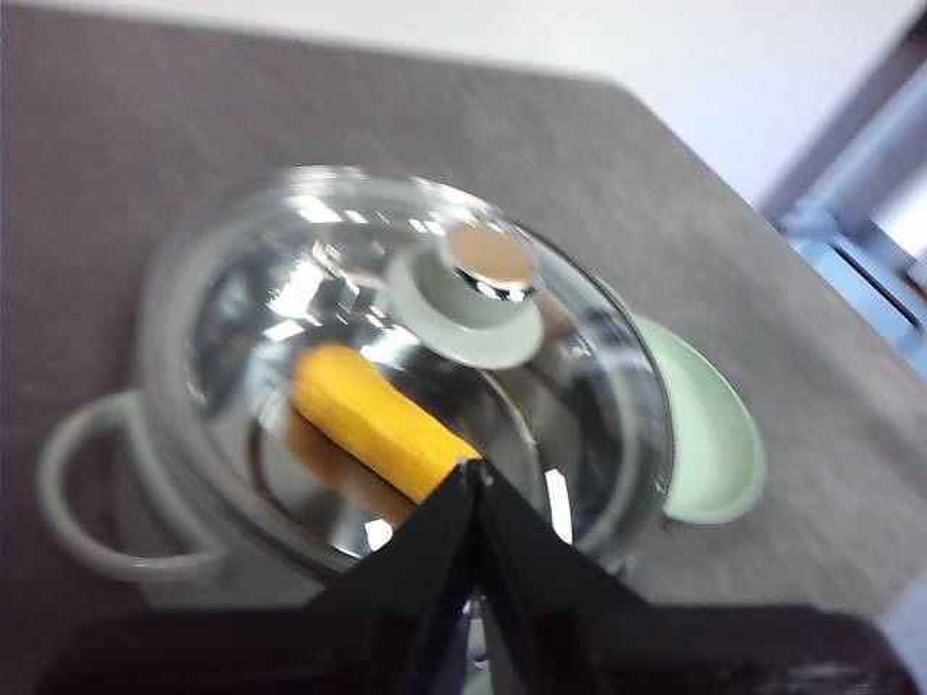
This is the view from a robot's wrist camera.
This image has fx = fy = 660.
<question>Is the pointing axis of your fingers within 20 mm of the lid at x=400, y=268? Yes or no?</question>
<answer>no</answer>
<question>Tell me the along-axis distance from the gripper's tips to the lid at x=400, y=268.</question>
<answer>Around 5.9 in to go.</answer>
